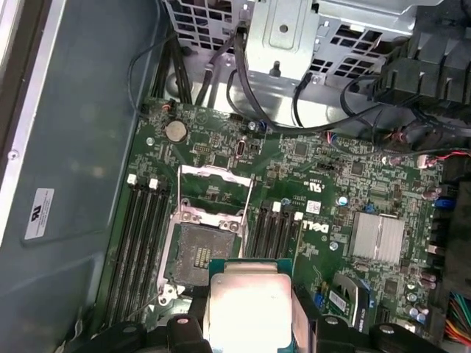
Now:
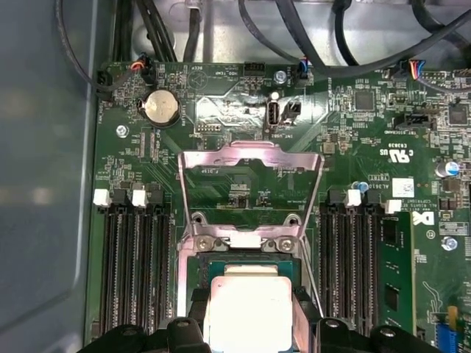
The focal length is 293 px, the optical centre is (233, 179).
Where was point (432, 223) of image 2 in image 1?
[326, 231]
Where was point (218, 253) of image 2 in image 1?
[193, 224]
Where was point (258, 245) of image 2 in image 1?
[217, 224]
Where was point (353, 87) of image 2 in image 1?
[296, 139]
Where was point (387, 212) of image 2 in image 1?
[294, 218]
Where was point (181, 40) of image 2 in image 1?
[197, 87]
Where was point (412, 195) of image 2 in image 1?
[318, 213]
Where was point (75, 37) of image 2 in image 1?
[133, 84]
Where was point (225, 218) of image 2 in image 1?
[201, 205]
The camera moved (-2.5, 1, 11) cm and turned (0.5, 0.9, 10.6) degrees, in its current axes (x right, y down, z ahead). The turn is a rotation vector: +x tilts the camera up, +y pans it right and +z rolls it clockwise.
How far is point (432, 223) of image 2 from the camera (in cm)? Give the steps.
Same point in image 1: (326, 231)
Lens distortion: small
Corrected for the turn = (326, 231) rotated by (-0.5, -0.9, -10.6) degrees = (329, 216)
Parallax in x = 329 − 432 = -103 px
Pixels from centre = 329 − 233 = 96 px
Depth = (focal length × move right − pixels from centre × move ahead) / parallax = (293 × (-2.5) − 96 × 11) / (-103) = (-732.5 − 1056) / (-103) = -1788.5 / (-103) = 17.4 cm
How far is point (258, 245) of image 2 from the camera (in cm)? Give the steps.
Same point in image 1: (217, 224)
Lens distortion: small
Corrected for the turn = (217, 224) rotated by (-0.5, -0.9, -10.6) degrees = (221, 229)
Parallax in x = 221 − 258 = -37 px
Pixels from centre = 221 − 233 = -12 px
Depth = (focal length × move right − pixels from centre × move ahead) / parallax = (293 × (-2.5) − (-12) × 11) / (-37) = (-732.5 − (-132)) / (-37) = -600.5 / (-37) = 16.2 cm
